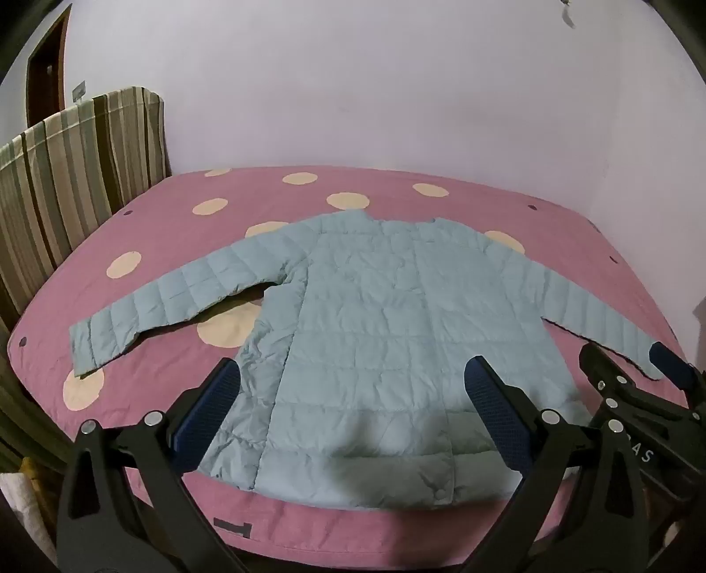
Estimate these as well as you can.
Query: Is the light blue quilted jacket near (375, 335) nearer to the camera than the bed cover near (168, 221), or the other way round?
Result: The light blue quilted jacket.
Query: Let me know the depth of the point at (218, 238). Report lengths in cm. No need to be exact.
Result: 51cm.
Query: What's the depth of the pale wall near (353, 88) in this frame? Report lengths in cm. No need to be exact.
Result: 70cm.
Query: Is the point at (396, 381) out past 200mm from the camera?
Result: Yep.
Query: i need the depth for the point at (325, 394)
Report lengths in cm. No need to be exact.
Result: 26cm.
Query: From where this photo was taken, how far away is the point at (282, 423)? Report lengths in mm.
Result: 235mm.
